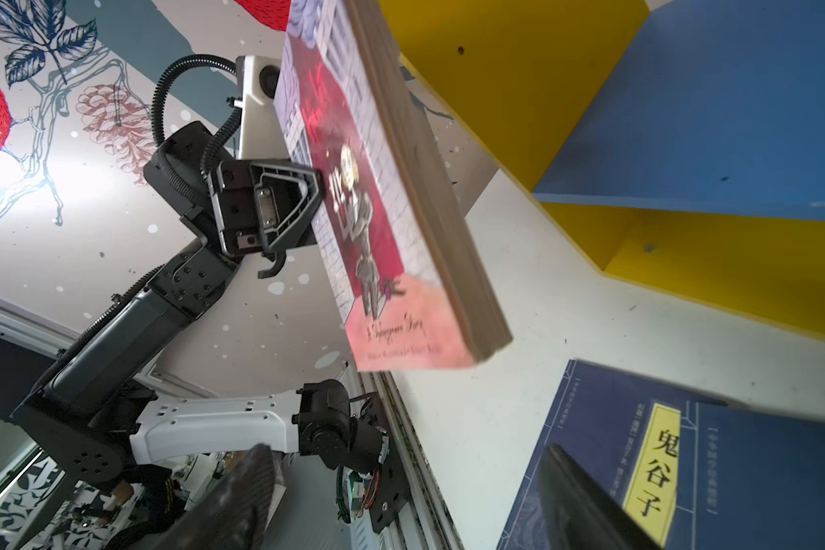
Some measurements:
Q1. To move the blue board at <729, 120> toward the frame edge it is already nearest, should the wrist yaw right or left?
A1. left

Q2. Viewed in portrait after an anticlockwise quarter-turn, does the blue board at <729, 120> lie toward the bottom or top?
A2. top

